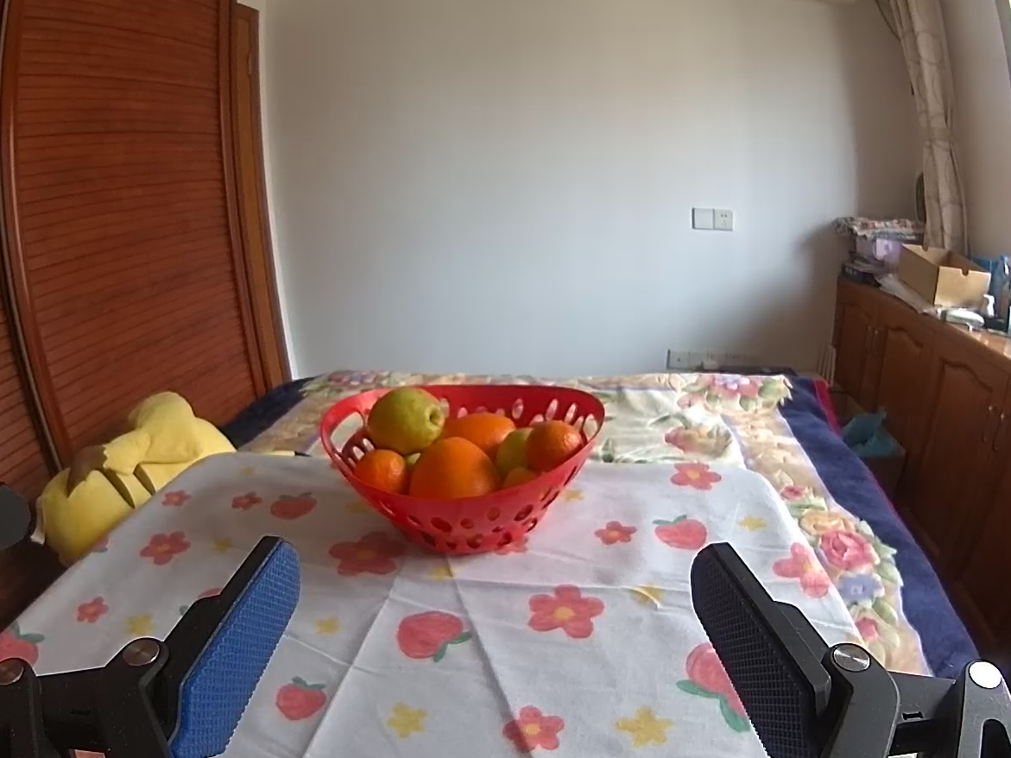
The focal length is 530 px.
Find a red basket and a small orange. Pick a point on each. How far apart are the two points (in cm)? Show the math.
Red basket: at (488, 523), depth ≈ 38.6 cm
Small orange: at (454, 469), depth ≈ 40.9 cm
Difference in the image plane ≈ 4.6 cm
Depth difference = 40.9 − 38.6 = 2.3 cm
Distance = √(difference in the image plane² + depth difference²) = √(4.6² + 2.3²) = 5.1 cm
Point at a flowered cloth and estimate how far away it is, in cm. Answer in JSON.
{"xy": [516, 745], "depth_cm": 25.8}
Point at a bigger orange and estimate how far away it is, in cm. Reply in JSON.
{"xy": [488, 429], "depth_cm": 48.9}
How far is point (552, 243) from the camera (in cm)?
212.4
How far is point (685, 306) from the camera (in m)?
2.108
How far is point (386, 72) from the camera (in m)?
1.951
